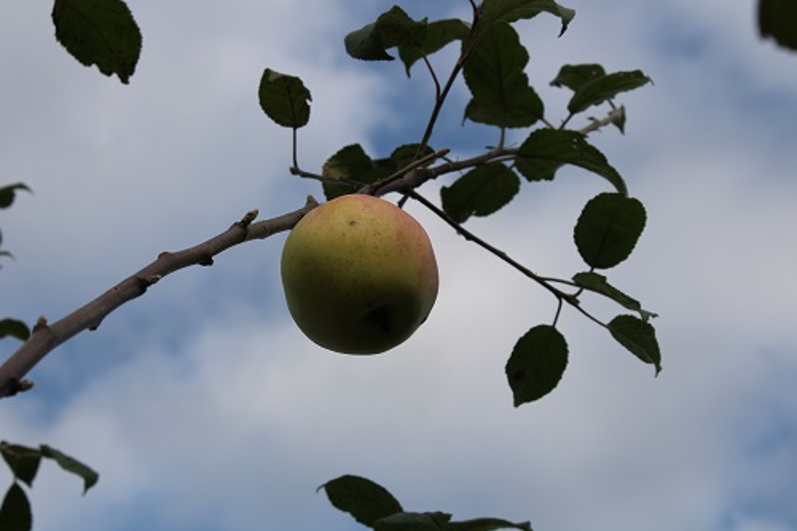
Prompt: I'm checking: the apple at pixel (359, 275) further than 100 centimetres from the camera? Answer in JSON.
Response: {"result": false}

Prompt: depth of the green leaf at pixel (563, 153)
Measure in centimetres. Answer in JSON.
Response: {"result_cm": 74.7}

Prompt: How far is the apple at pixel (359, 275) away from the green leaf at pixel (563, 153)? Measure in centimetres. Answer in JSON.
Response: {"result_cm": 16.0}

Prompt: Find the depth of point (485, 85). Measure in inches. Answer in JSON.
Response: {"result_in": 30.3}

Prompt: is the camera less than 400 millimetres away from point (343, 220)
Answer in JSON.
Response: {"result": false}

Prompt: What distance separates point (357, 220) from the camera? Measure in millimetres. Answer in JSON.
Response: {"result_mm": 651}

